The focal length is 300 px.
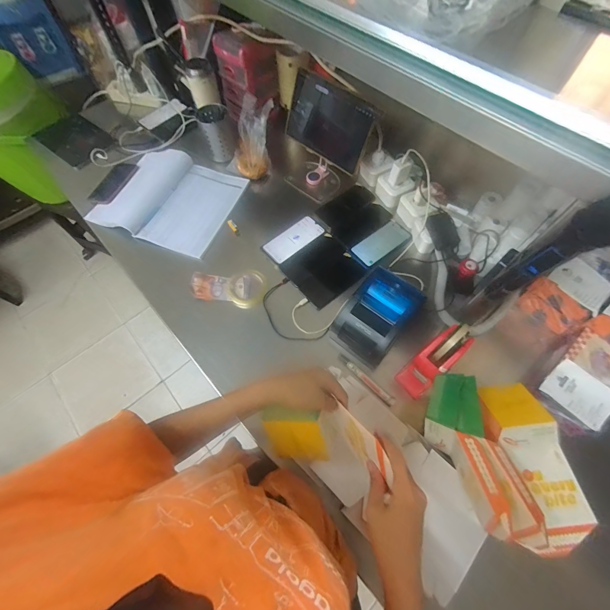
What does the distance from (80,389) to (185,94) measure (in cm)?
129.9

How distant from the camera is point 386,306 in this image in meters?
0.61

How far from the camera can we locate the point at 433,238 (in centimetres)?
71.9

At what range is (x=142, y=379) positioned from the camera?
1.41m

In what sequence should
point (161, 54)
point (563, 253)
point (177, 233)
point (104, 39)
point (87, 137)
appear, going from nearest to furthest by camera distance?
point (563, 253), point (177, 233), point (161, 54), point (87, 137), point (104, 39)

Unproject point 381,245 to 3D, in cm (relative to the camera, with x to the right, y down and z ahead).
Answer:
(19.6, -15.1, 76.4)

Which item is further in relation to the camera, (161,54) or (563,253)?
(161,54)

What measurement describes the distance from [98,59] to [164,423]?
1.85 metres

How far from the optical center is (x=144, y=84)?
40.21 inches

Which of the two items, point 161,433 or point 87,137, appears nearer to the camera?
point 161,433

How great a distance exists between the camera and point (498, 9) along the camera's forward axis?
42.8cm

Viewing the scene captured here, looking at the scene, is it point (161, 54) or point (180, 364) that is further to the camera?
point (180, 364)

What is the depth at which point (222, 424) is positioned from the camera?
16.12 inches

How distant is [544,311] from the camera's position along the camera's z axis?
65.2 centimetres

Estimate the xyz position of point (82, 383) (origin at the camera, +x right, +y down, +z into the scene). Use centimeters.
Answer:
(-100.7, 35.8, 135.7)

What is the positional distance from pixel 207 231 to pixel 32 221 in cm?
137.8

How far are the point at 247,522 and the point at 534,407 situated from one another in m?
0.50

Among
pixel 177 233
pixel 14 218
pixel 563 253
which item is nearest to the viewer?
pixel 563 253

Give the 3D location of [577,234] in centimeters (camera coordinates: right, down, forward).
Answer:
(32.9, -8.5, 36.1)

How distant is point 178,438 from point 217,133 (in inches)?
33.36

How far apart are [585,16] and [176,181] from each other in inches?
36.28

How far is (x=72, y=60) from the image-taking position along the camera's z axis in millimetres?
1535

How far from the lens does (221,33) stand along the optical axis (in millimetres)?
874
